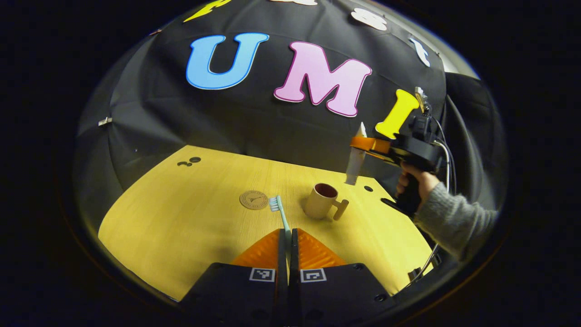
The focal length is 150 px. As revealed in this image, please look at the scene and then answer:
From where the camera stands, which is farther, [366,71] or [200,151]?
[200,151]

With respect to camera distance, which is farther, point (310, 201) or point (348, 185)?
point (348, 185)

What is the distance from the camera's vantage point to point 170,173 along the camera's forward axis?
41.6 centimetres

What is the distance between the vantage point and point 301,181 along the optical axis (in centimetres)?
61.0

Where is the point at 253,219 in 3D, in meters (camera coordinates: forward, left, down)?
(0.374, 0.102, 0.162)

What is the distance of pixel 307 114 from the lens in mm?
544

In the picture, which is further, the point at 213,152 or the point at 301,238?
the point at 213,152

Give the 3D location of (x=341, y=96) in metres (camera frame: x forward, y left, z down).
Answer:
(0.496, -0.206, -0.325)

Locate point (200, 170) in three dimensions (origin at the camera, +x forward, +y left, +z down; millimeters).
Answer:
(495, 354, 12)

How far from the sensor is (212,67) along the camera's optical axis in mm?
363

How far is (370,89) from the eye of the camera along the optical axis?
46.9cm

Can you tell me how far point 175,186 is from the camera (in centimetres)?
37.7

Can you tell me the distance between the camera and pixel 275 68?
1.353 feet

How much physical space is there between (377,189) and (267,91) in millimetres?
770

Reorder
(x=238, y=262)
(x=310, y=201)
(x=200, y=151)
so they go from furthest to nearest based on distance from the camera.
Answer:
(x=200, y=151), (x=310, y=201), (x=238, y=262)

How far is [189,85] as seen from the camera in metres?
0.395

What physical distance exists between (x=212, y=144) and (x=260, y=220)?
0.474 meters

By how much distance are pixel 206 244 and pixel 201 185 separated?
246 millimetres

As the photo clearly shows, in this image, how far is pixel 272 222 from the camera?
38.1cm

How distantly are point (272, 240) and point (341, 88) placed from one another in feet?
1.978

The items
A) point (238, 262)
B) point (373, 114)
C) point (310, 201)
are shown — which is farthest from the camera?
point (373, 114)

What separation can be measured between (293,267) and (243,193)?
0.421 meters

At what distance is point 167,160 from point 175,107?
10.70 inches
